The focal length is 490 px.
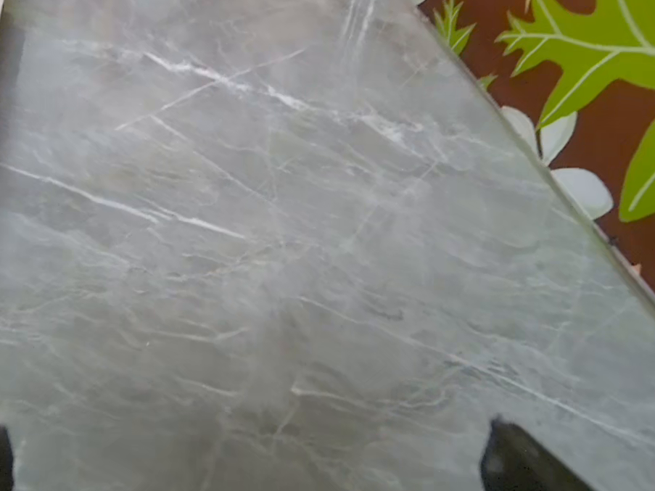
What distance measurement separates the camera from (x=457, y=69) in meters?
0.333

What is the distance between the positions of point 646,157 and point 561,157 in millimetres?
57

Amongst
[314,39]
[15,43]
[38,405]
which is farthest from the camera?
[314,39]

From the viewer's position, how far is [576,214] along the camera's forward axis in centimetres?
28.4

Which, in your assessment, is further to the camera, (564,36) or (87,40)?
(564,36)

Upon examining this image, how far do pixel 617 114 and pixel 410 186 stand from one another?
147 mm

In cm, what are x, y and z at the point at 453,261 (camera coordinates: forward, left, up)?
(24.5, -5.6, -0.5)

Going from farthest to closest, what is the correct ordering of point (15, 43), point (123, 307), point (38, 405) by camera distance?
point (15, 43) > point (123, 307) > point (38, 405)

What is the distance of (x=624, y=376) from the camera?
235 millimetres

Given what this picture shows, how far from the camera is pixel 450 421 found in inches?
8.03

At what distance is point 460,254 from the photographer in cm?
24.8

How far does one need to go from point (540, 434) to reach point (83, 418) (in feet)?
0.551

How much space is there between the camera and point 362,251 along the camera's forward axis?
235mm

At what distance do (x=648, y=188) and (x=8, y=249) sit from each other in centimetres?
34.1

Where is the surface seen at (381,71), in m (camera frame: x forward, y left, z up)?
(0.314, -0.033, 0.106)

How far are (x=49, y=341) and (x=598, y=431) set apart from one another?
0.695 ft

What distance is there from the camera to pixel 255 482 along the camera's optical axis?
0.173 meters

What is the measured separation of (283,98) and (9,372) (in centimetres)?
18.9

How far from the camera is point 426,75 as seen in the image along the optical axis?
321 mm

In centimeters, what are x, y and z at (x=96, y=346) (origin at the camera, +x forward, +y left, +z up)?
(18.0, 8.8, -3.5)

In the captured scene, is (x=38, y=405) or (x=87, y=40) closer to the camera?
(x=38, y=405)

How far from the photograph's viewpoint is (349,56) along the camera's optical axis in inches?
12.37

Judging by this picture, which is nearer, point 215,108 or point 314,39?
point 215,108
